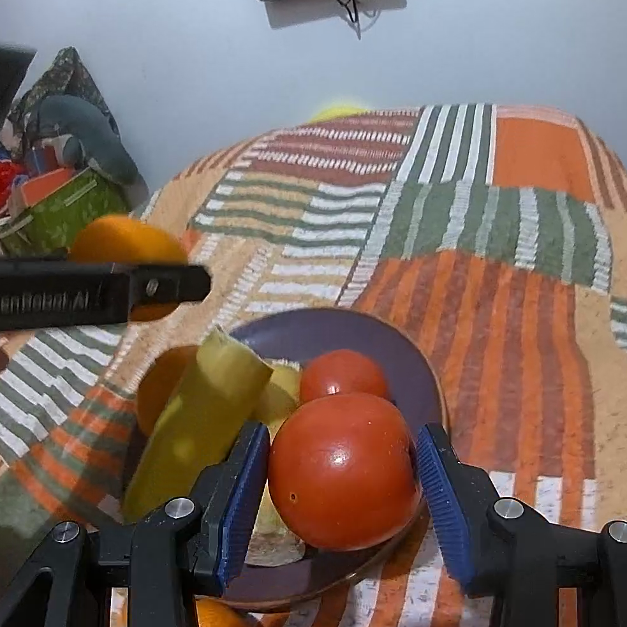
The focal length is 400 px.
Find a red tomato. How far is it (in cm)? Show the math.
Position in the image: (339, 371)
Edge pixels: (301, 376), (383, 373)
Size in the image = sqrt((383 - 301)^2 + (376 - 373)^2) = 82 px
Real size ≈ 4.0 cm
Distance = focal length * real size / size in the image = 400 * 4.0 / 82 = 19.5 cm
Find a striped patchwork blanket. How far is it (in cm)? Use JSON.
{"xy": [495, 233], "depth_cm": 29.5}
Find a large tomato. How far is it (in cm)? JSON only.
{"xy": [342, 478], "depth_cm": 10.1}
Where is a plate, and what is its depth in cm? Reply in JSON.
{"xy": [300, 337], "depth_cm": 25.6}
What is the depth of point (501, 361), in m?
0.224
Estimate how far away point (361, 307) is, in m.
0.283
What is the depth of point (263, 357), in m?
0.256
